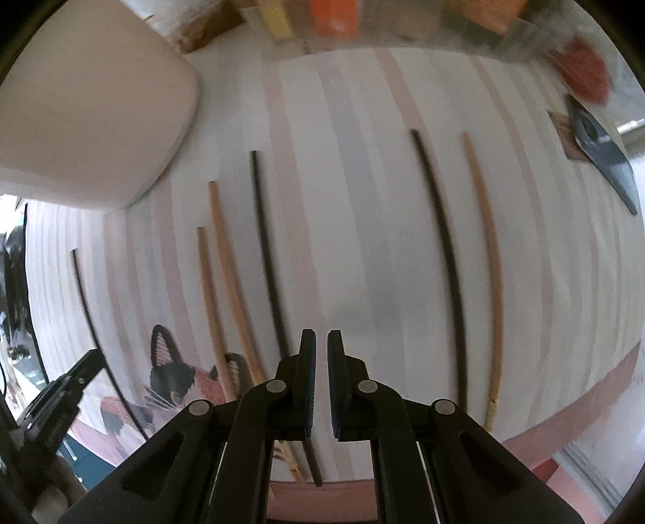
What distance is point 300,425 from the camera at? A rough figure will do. 63 millimeters.
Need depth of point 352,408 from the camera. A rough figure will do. 70 millimeters.
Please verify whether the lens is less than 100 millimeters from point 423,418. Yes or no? Yes.
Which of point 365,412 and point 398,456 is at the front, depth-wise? Point 398,456.
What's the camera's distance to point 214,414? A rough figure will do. 63 millimeters.
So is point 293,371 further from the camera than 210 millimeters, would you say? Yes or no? No.
